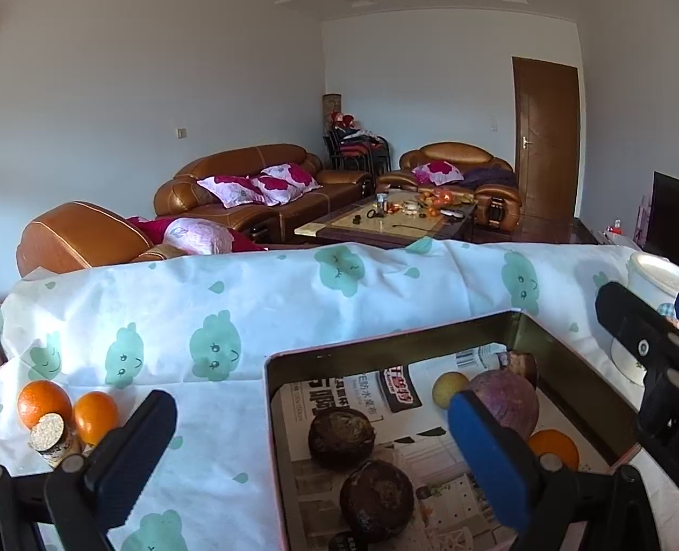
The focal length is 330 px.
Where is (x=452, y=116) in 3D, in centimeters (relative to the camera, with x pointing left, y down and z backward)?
(-148.2, -206.3, -372.3)

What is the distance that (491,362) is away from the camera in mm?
239

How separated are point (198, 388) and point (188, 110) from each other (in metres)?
2.960

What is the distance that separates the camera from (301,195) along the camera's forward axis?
2.803 metres

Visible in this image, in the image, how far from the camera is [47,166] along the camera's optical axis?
4.726 ft

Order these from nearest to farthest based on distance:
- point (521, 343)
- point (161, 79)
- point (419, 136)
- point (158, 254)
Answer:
point (521, 343) → point (158, 254) → point (161, 79) → point (419, 136)

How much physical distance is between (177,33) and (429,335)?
10.616ft

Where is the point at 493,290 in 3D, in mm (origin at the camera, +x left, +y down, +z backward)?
(-143, 12, -282)

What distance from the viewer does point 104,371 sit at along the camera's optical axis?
0.764 ft

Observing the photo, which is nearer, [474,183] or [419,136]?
[474,183]

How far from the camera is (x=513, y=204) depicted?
9.512 feet

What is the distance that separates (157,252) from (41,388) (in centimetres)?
96.9

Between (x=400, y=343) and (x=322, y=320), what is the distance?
0.074 meters

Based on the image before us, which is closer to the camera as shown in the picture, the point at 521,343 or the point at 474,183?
the point at 521,343

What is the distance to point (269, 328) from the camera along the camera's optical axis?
261 millimetres

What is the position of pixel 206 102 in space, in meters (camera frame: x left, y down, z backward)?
(1.194, -1.639, -2.581)

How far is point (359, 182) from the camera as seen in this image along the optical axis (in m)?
3.450

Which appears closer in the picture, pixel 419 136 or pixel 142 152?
pixel 142 152

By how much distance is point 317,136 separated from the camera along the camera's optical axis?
4.223 meters

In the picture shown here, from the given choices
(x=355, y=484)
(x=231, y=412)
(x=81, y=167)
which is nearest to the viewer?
(x=355, y=484)

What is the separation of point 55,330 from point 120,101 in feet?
8.269

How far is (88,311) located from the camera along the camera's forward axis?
0.832 ft

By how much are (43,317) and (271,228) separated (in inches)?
79.53
